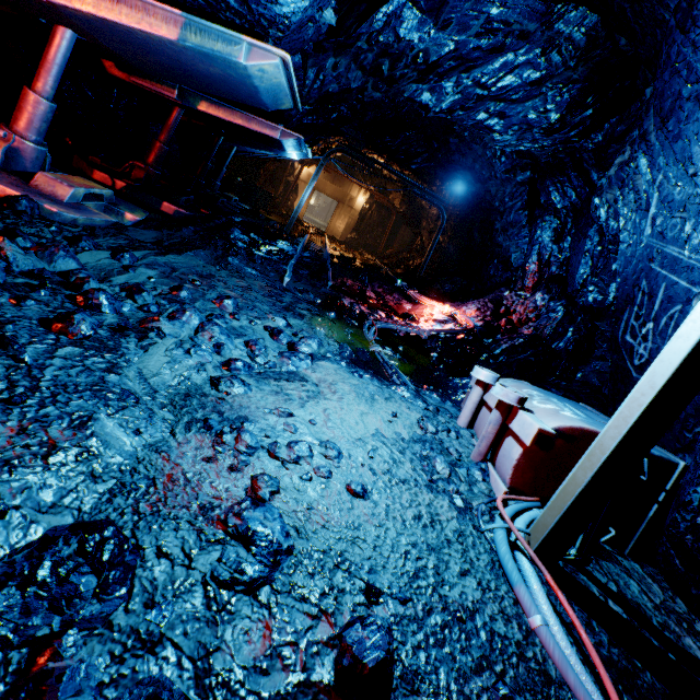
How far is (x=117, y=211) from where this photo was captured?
4293mm

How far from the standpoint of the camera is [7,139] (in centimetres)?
354

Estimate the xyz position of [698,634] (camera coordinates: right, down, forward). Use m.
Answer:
(2.20, 1.80, 2.21)

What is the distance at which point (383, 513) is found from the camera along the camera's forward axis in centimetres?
187

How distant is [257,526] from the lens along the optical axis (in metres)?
1.41

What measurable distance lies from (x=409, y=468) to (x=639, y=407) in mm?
1334

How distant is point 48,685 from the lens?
0.77m

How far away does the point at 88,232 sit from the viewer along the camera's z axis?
3.50 meters

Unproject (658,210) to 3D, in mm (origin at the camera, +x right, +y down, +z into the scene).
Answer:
(2929, -1322, 3318)

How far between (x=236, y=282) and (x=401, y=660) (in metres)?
4.18

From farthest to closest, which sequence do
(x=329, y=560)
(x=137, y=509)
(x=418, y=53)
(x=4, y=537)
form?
(x=418, y=53), (x=329, y=560), (x=137, y=509), (x=4, y=537)

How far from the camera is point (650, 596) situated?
236 cm

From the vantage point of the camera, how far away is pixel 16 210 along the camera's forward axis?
300 centimetres

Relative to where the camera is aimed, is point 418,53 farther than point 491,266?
No

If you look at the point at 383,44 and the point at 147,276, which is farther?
the point at 383,44

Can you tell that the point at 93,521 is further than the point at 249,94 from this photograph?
No

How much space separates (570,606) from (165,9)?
4967 millimetres

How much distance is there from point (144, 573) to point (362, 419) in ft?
5.97

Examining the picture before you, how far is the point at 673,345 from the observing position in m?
1.71

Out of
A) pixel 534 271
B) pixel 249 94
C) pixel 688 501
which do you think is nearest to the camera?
pixel 688 501

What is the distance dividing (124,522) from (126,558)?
16 centimetres

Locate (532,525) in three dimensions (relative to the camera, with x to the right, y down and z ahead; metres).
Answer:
(1.12, 1.08, 2.14)

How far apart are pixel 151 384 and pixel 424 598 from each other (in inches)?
70.2
